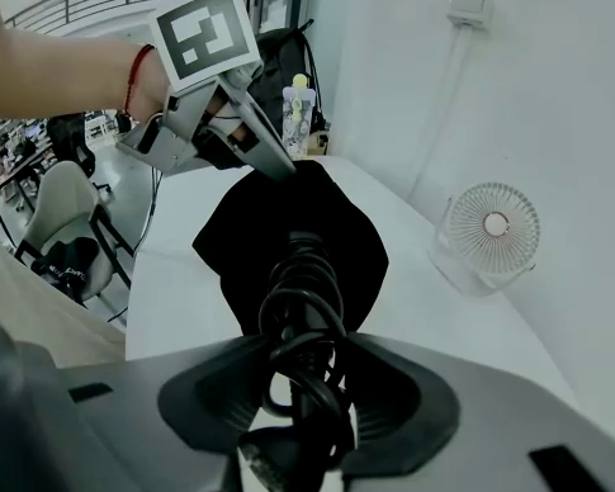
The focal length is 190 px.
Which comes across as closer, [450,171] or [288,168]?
[288,168]

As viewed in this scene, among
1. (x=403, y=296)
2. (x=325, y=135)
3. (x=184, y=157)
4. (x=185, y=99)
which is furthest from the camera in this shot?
(x=325, y=135)

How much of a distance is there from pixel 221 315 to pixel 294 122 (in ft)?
1.53

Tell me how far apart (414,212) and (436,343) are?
323 mm

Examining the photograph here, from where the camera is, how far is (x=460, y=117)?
12.17 inches

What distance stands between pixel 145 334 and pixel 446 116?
0.69m

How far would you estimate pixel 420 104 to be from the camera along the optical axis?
0.37 metres

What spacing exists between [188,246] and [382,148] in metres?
0.57

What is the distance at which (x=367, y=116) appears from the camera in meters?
0.51

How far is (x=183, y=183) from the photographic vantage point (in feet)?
1.42

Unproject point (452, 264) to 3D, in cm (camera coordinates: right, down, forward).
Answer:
(27.7, 3.6, 31.4)

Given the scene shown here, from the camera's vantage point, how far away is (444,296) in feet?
0.89

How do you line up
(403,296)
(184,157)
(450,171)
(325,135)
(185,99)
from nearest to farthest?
(185,99), (184,157), (403,296), (450,171), (325,135)

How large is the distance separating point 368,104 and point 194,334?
0.69 m

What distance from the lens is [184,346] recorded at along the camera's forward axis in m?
0.19

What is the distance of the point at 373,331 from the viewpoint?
228 millimetres

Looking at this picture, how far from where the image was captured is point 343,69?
0.49 metres

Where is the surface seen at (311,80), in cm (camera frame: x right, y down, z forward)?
(1.1, -60.1, 56.4)

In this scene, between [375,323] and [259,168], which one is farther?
[375,323]

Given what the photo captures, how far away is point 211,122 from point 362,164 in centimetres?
57.1

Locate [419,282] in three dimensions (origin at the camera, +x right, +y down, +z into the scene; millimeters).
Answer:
(185, 61, 289)

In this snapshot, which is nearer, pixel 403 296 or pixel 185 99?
pixel 185 99

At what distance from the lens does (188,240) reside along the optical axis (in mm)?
303
